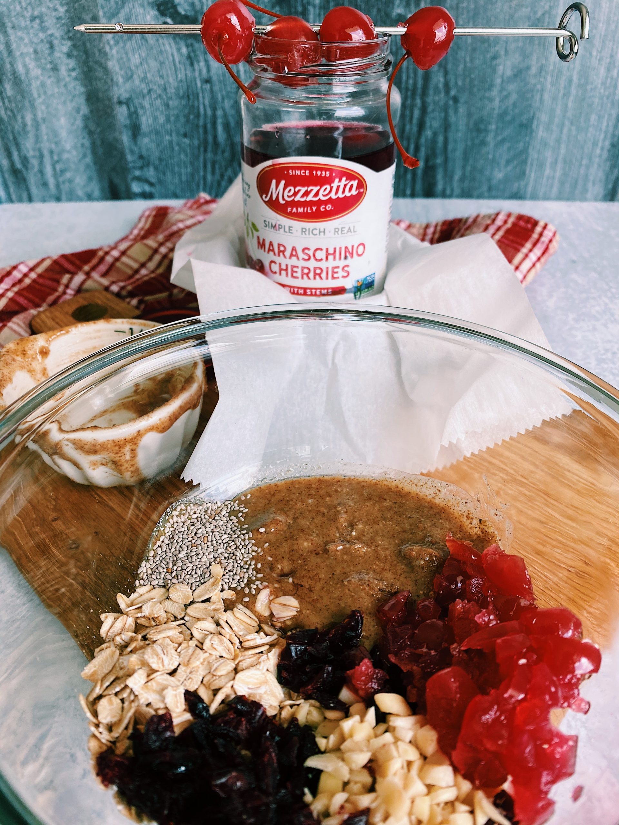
Guess the length of the red maraschino cherry with stem seen at (423, 55). Report lengths in mm.
58
